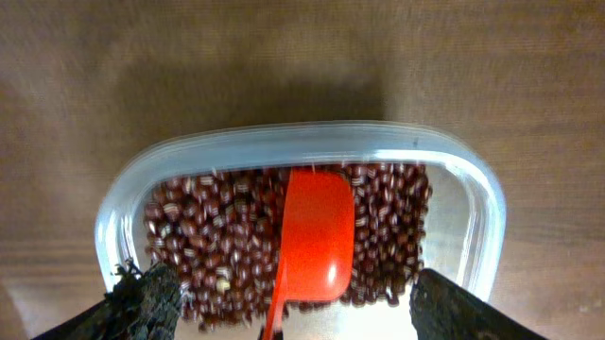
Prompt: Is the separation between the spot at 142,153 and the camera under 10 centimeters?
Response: No

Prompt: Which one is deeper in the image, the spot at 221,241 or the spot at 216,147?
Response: The spot at 221,241

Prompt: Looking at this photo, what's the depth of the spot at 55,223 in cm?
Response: About 18.8 centimeters

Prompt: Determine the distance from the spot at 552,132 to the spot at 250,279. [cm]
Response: About 20.2 centimeters

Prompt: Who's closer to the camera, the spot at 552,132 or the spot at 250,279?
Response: The spot at 250,279

